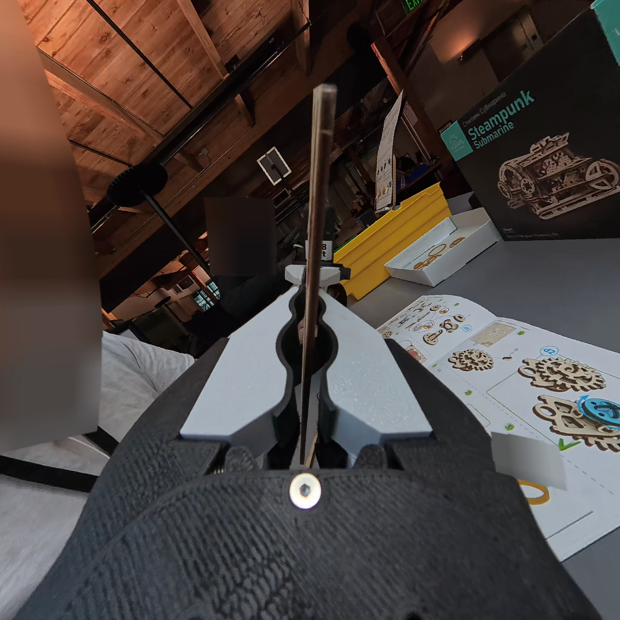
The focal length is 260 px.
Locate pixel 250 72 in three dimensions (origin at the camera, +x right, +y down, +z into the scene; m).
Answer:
(-0.755, -3.027, 3.315)

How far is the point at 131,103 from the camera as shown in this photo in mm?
2982

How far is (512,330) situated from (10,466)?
0.482 metres

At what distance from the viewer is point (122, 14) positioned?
7.234ft

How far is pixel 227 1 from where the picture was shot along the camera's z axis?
2.664m

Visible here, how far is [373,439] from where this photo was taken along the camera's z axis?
0.209 ft

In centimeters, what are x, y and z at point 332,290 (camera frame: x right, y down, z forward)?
(2.8, -2.5, 32.9)

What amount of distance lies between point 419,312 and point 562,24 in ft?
23.038

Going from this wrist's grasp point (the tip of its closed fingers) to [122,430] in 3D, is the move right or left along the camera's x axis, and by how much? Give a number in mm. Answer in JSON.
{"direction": "left", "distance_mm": 237}

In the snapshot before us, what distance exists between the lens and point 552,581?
43mm

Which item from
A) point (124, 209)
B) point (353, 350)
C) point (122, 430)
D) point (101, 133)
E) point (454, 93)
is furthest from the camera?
point (454, 93)

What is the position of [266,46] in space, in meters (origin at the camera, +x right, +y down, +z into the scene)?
(-0.534, -3.239, 3.200)

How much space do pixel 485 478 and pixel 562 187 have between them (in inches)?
12.38

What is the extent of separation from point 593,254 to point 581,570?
0.253m

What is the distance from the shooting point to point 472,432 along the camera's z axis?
0.064 m

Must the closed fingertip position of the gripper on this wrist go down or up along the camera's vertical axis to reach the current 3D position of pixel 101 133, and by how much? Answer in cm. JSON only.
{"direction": "up", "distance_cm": 209.0}

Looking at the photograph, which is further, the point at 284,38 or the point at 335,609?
the point at 284,38

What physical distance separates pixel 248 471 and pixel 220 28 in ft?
14.154

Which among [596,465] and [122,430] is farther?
[122,430]

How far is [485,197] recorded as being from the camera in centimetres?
34.2

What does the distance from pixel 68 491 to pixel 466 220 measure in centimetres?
70.9

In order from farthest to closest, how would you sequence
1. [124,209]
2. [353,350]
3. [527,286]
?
1. [124,209]
2. [527,286]
3. [353,350]

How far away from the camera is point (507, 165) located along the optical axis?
0.916ft

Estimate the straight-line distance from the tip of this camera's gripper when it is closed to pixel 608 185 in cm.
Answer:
26.6

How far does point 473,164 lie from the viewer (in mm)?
319

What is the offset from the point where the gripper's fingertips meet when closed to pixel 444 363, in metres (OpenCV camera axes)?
(0.124, 0.062, 0.084)

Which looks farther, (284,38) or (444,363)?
(284,38)
